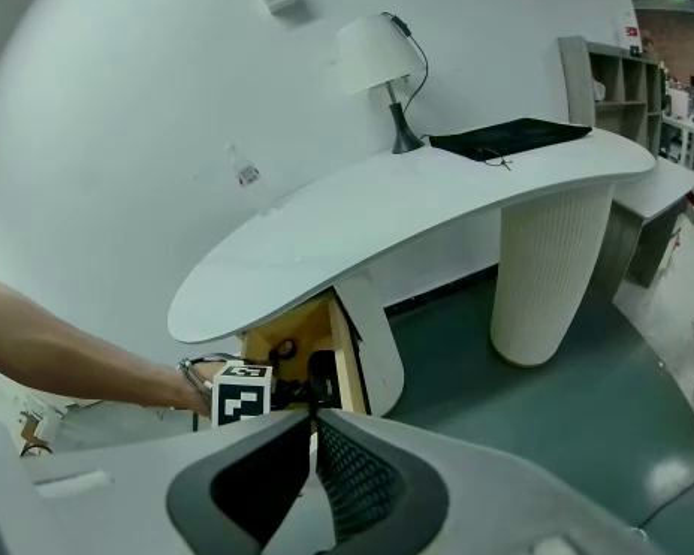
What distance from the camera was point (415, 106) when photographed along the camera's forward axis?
623 millimetres

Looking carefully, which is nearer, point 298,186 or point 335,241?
point 335,241

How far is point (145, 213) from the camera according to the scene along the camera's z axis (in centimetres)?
65.8

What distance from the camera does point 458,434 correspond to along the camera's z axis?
2.168 feet

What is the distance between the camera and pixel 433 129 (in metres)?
0.666

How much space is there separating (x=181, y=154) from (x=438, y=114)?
0.842 meters

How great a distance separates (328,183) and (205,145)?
1.383 ft

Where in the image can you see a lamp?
(379, 57)

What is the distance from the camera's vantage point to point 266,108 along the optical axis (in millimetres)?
582

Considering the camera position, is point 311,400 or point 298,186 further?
point 298,186

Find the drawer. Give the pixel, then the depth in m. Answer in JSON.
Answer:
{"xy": [290, 332], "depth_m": 0.516}

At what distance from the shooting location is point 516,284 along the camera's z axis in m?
0.601

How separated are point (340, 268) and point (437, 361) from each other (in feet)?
2.682

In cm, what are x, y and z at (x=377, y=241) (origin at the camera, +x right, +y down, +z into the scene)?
(4.2, -4.9, 30.9)

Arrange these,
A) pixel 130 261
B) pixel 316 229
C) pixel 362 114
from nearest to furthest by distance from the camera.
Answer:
pixel 316 229 → pixel 362 114 → pixel 130 261

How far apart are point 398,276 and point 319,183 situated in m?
0.540

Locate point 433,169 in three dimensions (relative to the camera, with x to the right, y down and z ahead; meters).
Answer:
(0.178, -0.220, 0.441)

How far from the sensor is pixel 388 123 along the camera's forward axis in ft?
2.172

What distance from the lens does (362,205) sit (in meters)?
0.424
